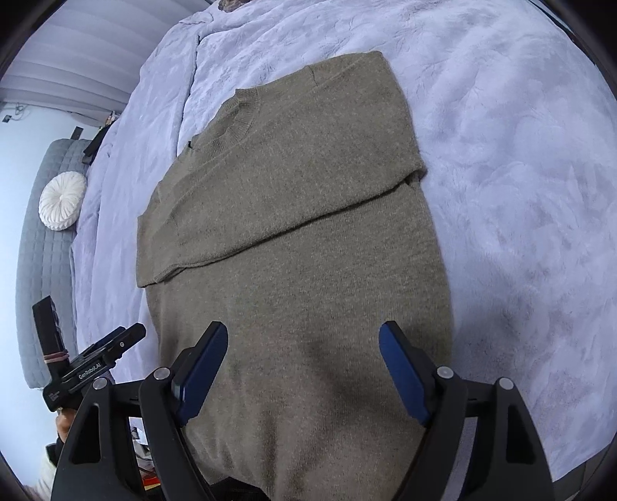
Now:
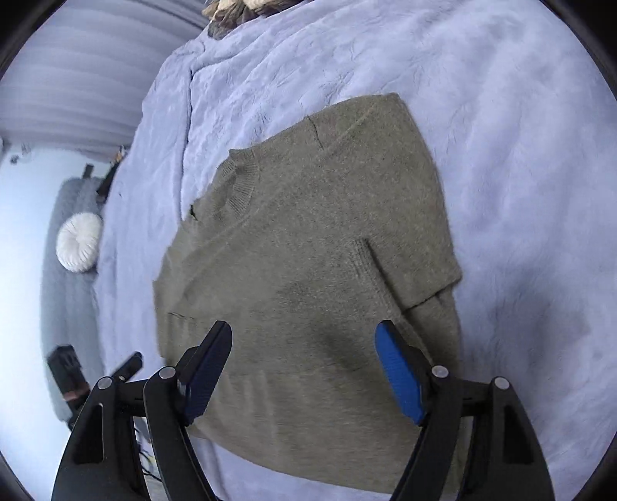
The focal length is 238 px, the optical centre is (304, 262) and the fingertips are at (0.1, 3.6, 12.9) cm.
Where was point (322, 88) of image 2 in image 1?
[322, 48]
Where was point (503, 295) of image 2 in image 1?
[464, 183]
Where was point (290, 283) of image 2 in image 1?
[279, 182]
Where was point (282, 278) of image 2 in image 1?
[272, 180]
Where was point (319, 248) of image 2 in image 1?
[308, 152]
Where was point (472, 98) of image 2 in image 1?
[441, 60]
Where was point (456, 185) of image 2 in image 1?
[422, 112]
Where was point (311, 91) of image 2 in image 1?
[313, 50]
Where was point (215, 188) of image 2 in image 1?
[217, 120]
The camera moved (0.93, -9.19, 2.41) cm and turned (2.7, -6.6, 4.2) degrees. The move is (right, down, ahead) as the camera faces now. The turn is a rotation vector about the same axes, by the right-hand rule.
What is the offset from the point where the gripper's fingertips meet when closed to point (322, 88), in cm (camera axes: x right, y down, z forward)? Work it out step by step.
Same point in image 1: (322, 48)
Lens distortion: too large to triangulate
Depth by eye ≈ 20.3 cm
Right of the camera ≈ 1.9 cm
Down from the camera ≈ -18.6 cm
Offset = (right, down, depth) - fingertips = (1.9, -18.6, 20.3) - (0.1, 3.6, 12.9) = (1.8, -22.2, 7.4) cm
Between the fingers? no
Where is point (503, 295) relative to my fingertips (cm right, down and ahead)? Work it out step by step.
Same point in image 1: (464, 183)
Lens distortion: too large to triangulate
Depth by eye ≈ 11.5 cm
Right of the camera ≈ 13.2 cm
Down from the camera ≈ 2.2 cm
Offset = (right, down, depth) - fingertips = (13.2, 2.2, 11.5) - (0.1, 3.6, 12.9) = (13.1, -1.4, -1.4) cm
Between the fingers? no
